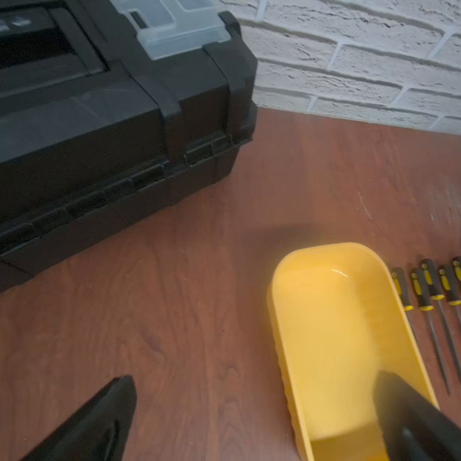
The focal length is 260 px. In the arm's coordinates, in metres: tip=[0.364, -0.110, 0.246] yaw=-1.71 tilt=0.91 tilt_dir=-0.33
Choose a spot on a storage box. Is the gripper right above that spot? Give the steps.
Storage box: pixel (333, 319)
Spot straight below the gripper: (209, 365)
Error right in the picture ≈ 0.168 m
Error up in the picture ≈ 0.054 m
Picture right, in the arm's axes = (cos(yaw), sin(yaw)) = (cos(-1.71), sin(-1.71)) = (-0.139, -0.990)
Picture up, in the arm's axes = (-sin(yaw), cos(yaw)) = (0.990, -0.139)
Move = error right * picture right + error up * picture up = 0.168 * (-0.139, -0.990) + 0.054 * (0.990, -0.139) = (0.030, -0.174) m
Goal = tip + move = (0.364, -0.110) + (0.030, -0.174) = (0.394, -0.284) m
Length of the move = sqrt(0.030^2 + (-0.174)^2) = 0.177 m
Lined up (within 0.02 m)? 0.177 >= 0.02, so no
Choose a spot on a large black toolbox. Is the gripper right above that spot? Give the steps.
Large black toolbox: pixel (54, 119)
Spot straight below the gripper: (209, 365)
Error right in the picture ≈ -0.134 m
Error up in the picture ≈ 0.155 m
Picture right, in the arm's axes = (cos(yaw), sin(yaw)) = (cos(-1.71), sin(-1.71)) = (-0.139, -0.990)
Picture up, in the arm's axes = (-sin(yaw), cos(yaw)) = (0.990, -0.139)
Move = error right * picture right + error up * picture up = -0.134 * (-0.139, -0.990) + 0.155 * (0.990, -0.139) = (0.172, 0.111) m
Goal = tip + move = (0.364, -0.110) + (0.172, 0.111) = (0.536, 0.001) m
Length of the move = sqrt(0.172^2 + 0.111^2) = 0.205 m
Lined up (within 0.02 m)? 0.205 >= 0.02, so no
